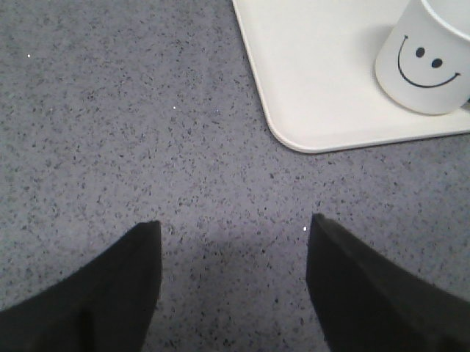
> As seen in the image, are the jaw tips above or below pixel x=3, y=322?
above
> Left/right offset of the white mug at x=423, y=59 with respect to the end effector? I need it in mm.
145 millimetres to the right
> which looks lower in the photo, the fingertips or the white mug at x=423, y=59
the fingertips
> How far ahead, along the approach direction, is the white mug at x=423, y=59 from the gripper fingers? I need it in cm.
18.7 centimetres
